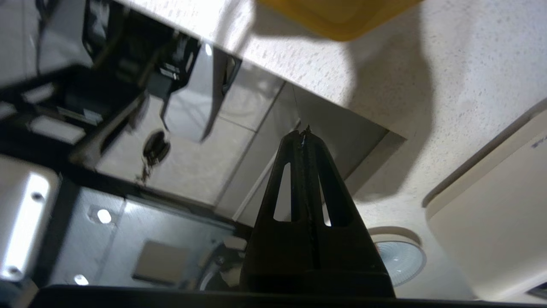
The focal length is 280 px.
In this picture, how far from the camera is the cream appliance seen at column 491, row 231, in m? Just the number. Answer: 0.334
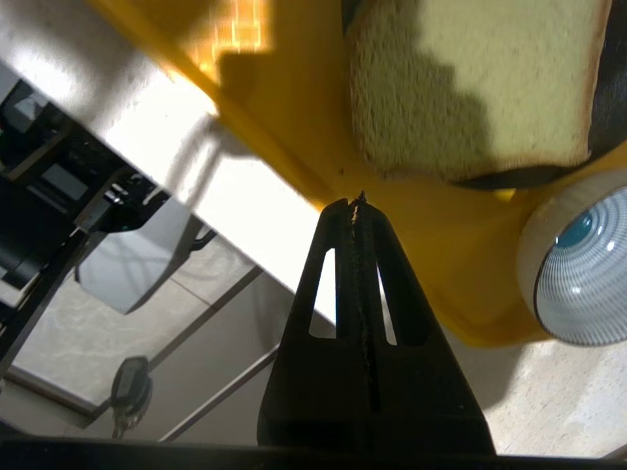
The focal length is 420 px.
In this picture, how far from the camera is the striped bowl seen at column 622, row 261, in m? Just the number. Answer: 0.278
